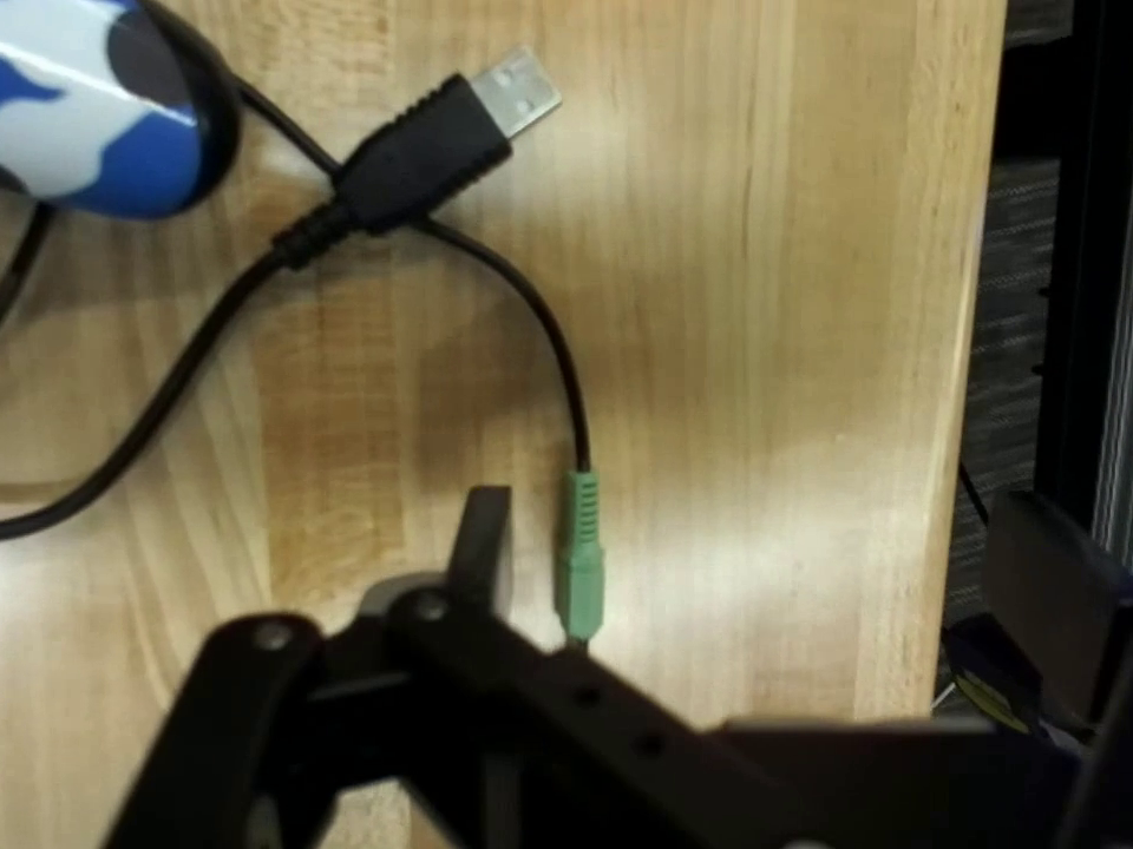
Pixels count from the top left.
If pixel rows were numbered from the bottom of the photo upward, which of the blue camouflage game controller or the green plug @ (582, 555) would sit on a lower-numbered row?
the green plug
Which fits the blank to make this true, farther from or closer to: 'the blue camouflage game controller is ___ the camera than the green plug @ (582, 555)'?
closer to
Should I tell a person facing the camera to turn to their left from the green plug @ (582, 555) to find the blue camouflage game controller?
no
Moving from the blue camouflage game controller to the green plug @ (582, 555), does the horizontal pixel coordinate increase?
yes
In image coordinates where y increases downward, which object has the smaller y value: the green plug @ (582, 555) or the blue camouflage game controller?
the blue camouflage game controller
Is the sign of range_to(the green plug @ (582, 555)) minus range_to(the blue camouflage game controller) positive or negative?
positive
